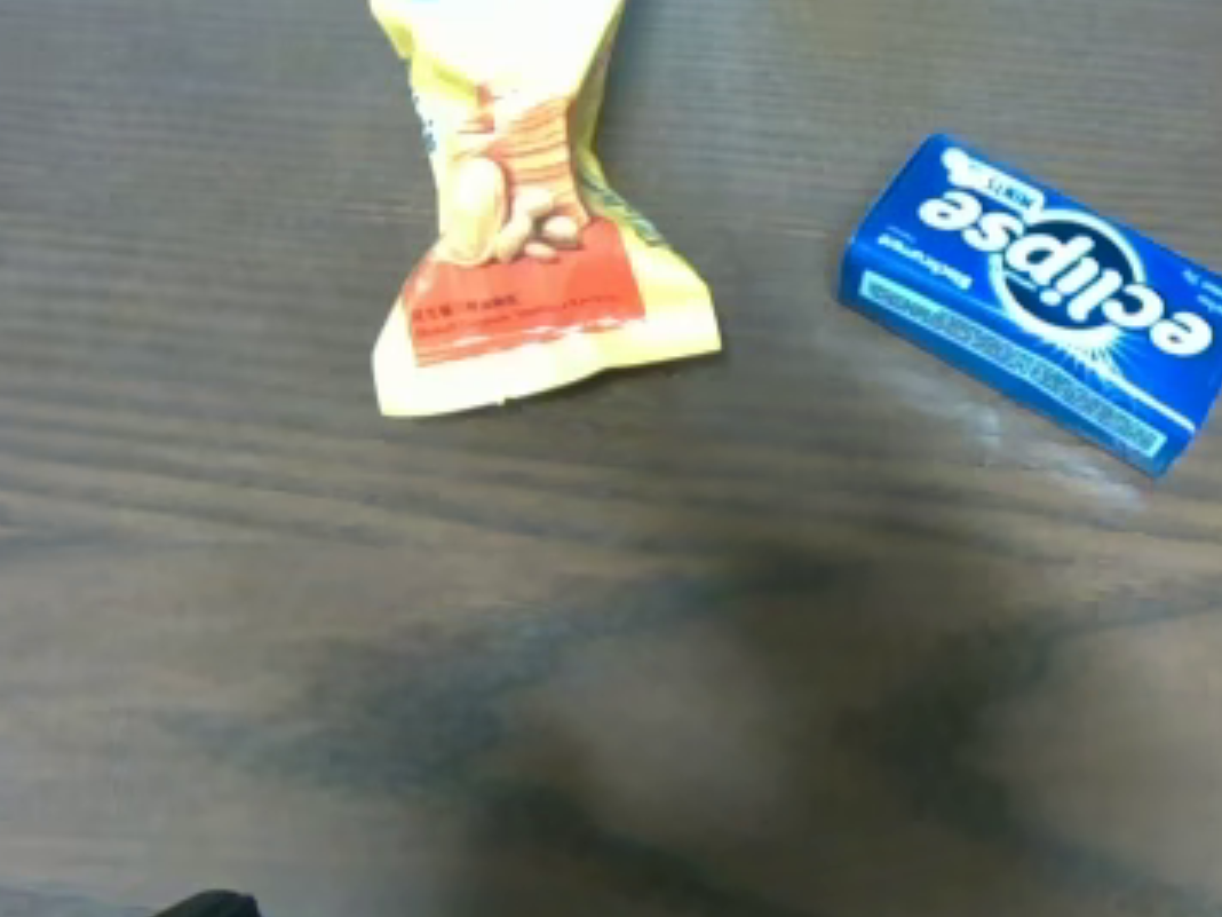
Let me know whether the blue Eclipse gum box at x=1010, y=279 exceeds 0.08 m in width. no
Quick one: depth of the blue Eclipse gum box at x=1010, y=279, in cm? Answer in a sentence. Seen from the camera, the blue Eclipse gum box at x=1010, y=279 lies at a depth of 21.6 cm.
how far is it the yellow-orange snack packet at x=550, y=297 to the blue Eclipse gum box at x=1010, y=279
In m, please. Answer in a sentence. The estimated distance from the blue Eclipse gum box at x=1010, y=279 to the yellow-orange snack packet at x=550, y=297 is 0.088 m.
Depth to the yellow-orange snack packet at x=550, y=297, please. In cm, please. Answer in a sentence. The yellow-orange snack packet at x=550, y=297 sits 21.0 cm from the camera.
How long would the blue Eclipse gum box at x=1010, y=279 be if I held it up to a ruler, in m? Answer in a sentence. Along its longest axis, the blue Eclipse gum box at x=1010, y=279 measures 0.076 m.
